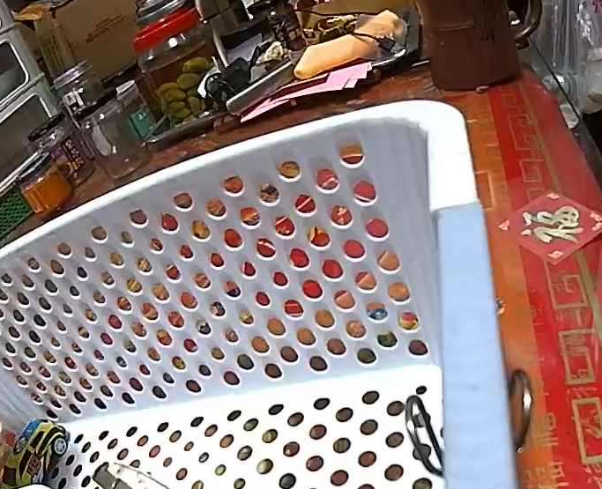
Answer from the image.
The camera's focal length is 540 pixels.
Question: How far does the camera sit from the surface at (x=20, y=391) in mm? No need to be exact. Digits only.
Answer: 301

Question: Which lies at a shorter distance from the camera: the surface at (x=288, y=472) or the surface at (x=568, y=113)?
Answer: surface at (x=288, y=472)

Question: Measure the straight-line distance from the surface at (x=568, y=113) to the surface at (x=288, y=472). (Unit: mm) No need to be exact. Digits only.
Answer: 357

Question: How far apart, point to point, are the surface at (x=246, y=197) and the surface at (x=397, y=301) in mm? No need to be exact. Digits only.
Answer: 74

